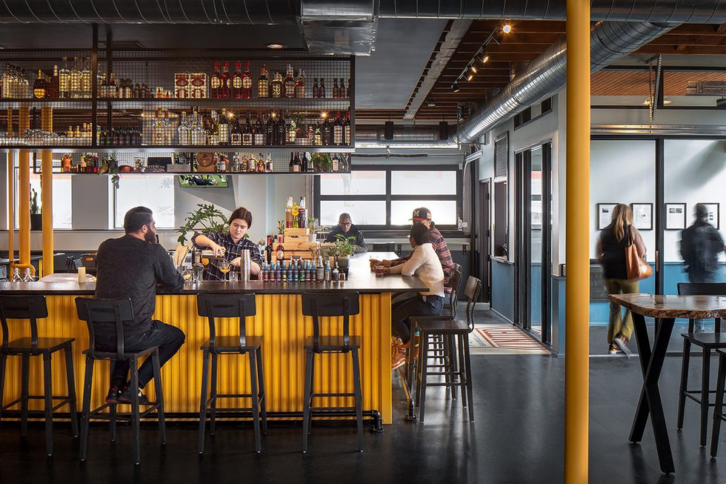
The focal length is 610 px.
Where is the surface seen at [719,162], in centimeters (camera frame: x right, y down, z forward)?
(417, -93, 717)

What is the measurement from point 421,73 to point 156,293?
4195mm

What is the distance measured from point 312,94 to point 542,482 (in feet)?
12.5

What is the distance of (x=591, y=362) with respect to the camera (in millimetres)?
6766

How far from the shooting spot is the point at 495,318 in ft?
32.0

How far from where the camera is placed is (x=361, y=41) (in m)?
4.55

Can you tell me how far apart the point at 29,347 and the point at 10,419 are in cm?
90

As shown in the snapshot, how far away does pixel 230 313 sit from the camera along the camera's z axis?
4.20 metres

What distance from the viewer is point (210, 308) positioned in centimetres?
420

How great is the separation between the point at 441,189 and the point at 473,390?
7.38 m

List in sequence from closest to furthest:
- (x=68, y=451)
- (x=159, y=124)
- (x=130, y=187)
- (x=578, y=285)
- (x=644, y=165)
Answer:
(x=578, y=285), (x=68, y=451), (x=159, y=124), (x=644, y=165), (x=130, y=187)

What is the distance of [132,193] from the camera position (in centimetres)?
1178

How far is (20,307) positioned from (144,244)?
0.96 meters

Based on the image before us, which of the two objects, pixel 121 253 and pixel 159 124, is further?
pixel 159 124

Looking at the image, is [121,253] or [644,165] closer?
[121,253]

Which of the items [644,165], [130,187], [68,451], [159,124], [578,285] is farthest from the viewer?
[130,187]

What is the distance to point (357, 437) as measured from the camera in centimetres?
445

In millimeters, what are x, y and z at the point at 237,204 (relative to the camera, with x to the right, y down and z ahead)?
(-2344, -691, 11453)

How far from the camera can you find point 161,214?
11.7m

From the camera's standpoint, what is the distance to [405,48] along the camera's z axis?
6.01 metres

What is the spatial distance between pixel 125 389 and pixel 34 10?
2.65 metres

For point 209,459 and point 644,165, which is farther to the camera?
point 644,165

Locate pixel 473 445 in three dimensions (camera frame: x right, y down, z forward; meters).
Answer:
(0.76, 1.41, 4.25)
